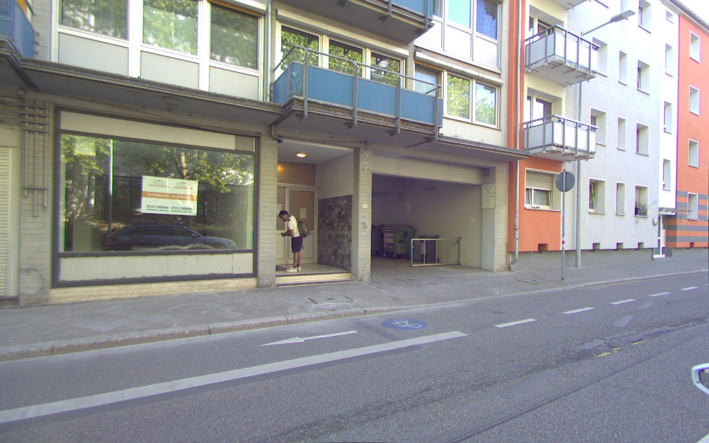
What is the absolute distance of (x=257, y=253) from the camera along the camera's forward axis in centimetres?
813

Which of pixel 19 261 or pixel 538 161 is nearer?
pixel 19 261

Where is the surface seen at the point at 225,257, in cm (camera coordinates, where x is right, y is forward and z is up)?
(-286, 787, -69)

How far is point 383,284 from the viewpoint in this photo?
29.4ft

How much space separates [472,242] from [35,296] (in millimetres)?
11807

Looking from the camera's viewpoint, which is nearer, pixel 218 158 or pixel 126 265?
pixel 126 265

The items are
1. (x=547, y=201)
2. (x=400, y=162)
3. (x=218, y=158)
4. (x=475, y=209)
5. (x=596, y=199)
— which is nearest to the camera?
(x=218, y=158)

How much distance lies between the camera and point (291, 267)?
9.35 meters

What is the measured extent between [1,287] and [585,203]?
57.0 ft

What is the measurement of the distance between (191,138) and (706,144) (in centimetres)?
2731

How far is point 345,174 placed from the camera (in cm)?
993

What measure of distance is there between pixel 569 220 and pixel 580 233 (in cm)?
98

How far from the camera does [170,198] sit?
740 cm

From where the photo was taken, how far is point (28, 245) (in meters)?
6.18

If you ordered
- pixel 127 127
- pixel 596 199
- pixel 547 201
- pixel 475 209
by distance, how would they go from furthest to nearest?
1. pixel 596 199
2. pixel 547 201
3. pixel 475 209
4. pixel 127 127

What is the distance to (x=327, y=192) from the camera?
10.9 m

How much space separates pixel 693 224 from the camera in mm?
20136

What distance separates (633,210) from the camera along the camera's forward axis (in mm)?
16529

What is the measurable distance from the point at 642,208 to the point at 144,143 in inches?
799

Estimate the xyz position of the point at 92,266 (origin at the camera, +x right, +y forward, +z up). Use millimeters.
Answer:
(-4888, 6714, -751)

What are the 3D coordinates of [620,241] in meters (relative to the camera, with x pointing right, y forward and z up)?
(11.65, 16.08, -0.76)

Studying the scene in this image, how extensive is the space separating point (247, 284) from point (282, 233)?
71.0 inches

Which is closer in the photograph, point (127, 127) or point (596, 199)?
point (127, 127)
